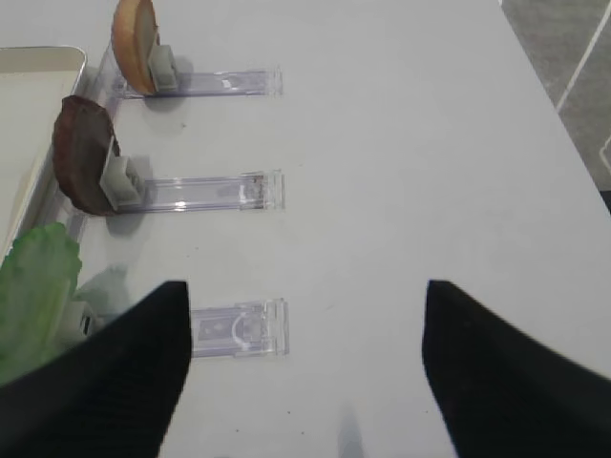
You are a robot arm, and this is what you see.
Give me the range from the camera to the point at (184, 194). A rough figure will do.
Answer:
40cm.
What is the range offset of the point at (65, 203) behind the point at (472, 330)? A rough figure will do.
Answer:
31cm.
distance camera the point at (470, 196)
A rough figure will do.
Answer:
40cm.
